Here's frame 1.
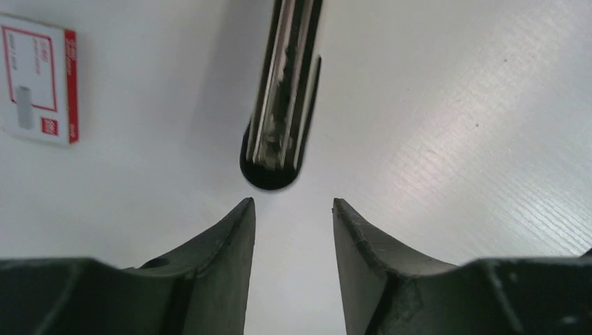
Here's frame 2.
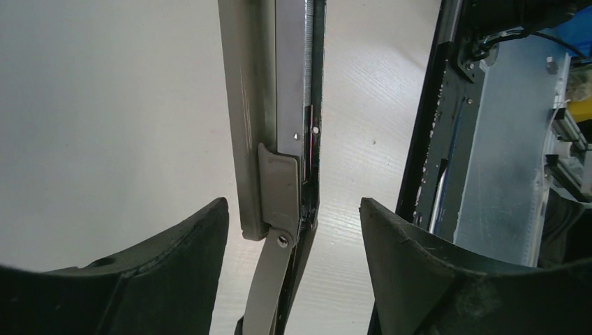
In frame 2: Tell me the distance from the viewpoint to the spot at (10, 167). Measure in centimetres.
17.1 centimetres.
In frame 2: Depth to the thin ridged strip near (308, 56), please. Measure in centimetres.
11.1 centimetres.
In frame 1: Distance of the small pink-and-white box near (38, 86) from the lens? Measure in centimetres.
17.6 centimetres.
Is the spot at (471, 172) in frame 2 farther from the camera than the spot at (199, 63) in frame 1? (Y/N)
Y.
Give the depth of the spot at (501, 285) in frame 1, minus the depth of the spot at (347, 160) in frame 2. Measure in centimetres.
-29.9 centimetres.
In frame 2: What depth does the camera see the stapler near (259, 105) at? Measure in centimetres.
12.8 centimetres.
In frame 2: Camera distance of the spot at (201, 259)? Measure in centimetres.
10.4 centimetres.
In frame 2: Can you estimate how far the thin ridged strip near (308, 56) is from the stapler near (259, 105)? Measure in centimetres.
3.0 centimetres.
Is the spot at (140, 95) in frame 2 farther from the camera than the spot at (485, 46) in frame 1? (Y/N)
Y.
